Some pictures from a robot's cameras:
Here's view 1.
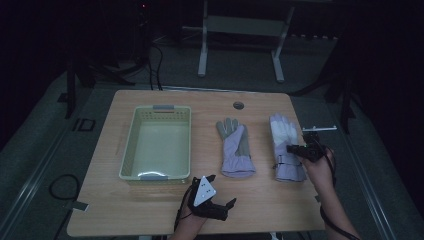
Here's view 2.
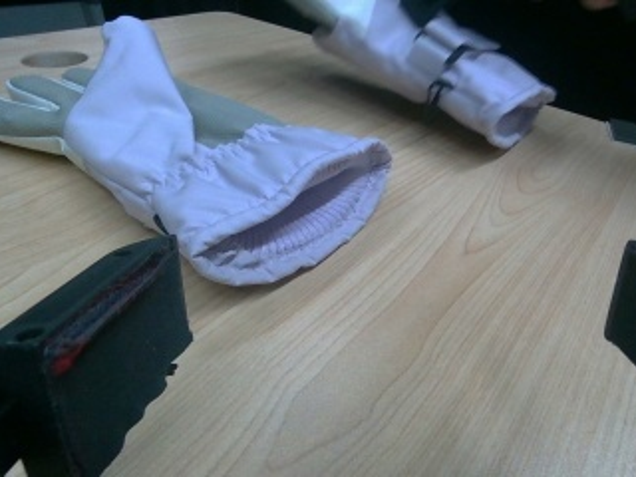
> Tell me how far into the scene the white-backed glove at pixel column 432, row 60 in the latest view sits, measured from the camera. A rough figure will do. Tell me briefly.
0.27 metres or so.
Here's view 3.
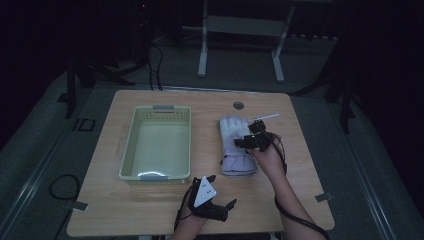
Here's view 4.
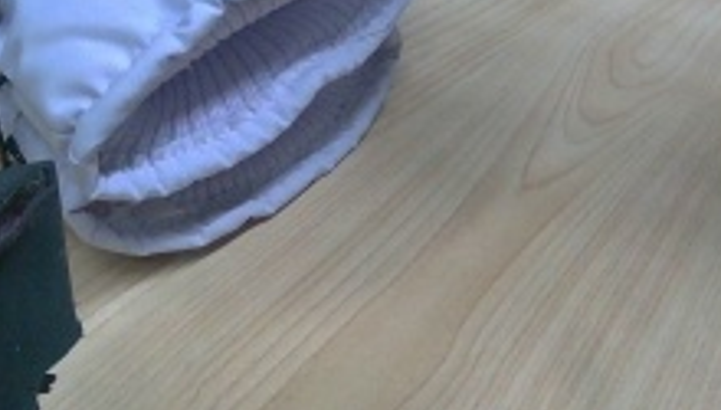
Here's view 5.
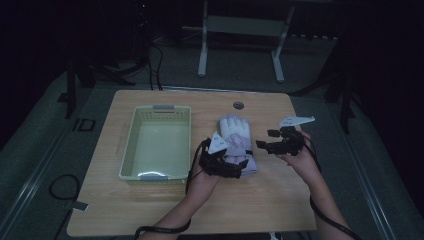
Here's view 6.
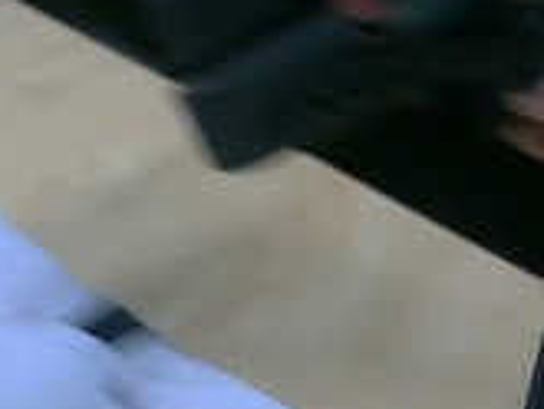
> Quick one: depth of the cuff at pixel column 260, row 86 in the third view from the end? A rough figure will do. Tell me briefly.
Somewhere near 0.17 metres.
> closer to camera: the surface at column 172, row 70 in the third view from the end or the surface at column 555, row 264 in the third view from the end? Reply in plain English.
the surface at column 172, row 70 in the third view from the end
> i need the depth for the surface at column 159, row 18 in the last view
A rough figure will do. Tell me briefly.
0.22 metres, roughly.
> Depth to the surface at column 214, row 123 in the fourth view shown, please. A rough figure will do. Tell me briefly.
0.16 metres, roughly.
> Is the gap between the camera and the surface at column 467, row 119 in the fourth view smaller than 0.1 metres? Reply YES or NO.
NO.
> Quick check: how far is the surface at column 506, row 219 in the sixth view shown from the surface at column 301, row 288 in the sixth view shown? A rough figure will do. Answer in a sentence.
It comes to 0.15 metres.
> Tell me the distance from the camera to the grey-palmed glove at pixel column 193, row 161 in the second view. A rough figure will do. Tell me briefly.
About 0.20 metres.
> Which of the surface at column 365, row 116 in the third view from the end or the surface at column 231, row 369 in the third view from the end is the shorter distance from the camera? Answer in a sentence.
The surface at column 231, row 369 in the third view from the end is in front.
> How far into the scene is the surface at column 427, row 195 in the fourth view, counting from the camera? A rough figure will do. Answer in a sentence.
The camera is 0.20 metres from the surface at column 427, row 195 in the fourth view.
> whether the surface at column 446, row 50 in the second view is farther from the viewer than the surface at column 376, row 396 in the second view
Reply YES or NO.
YES.
